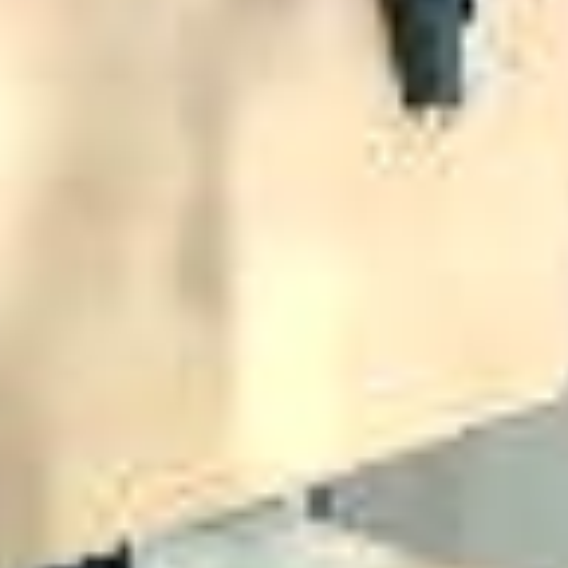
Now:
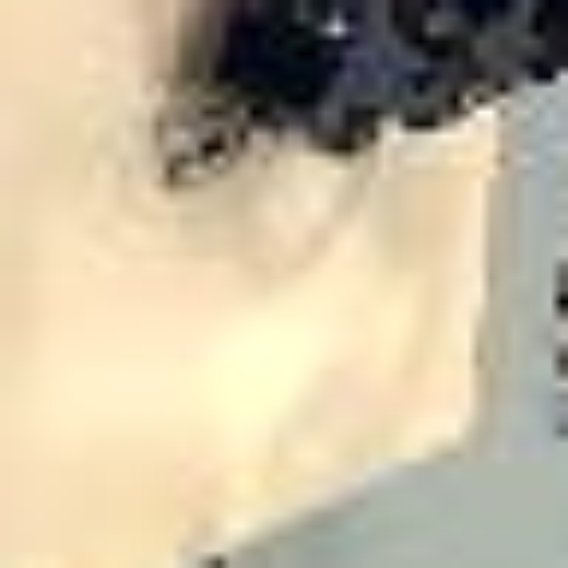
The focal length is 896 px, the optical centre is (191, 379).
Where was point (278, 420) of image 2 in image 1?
[369, 359]
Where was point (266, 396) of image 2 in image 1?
[357, 333]
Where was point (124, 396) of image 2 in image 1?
[214, 311]
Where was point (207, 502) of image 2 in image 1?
[296, 434]
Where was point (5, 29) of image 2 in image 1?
out of view
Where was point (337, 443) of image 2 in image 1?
[429, 393]
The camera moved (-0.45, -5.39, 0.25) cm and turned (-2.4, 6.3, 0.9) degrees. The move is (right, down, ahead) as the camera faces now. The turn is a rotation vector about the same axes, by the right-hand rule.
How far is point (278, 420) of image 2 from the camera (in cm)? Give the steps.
Match in image 1: (369, 359)
Lens distortion: small
Corrected for the turn = (369, 359) rotated by (2.4, -6.3, -0.9) degrees = (268, 320)
Shift in y = 320 − 420 = -100 px
Pixels from centre = 320 − 379 = -59 px
Depth = (focal length × move down − pixels from centre × move ahead) / shift = (896 × (-5.39) − (-59) × 0.25) / (-100) = (-4829.44 − (-14.75)) / (-100) = -4814.69 / (-100) = 48.1 cm
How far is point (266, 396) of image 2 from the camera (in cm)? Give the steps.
Match in image 1: (357, 333)
Lens distortion: small
Corrected for the turn = (357, 333) rotated by (2.4, -6.3, -0.9) degrees = (256, 294)
Shift in y = 294 − 396 = -102 px
Pixels from centre = 294 − 379 = -85 px
Depth = (focal length × move down − pixels from centre × move ahead) / shift = (896 × (-5.39) − (-85) × 0.25) / (-102) = (-4829.44 − (-21.25)) / (-102) = -4808.19 / (-102) = 47.1 cm
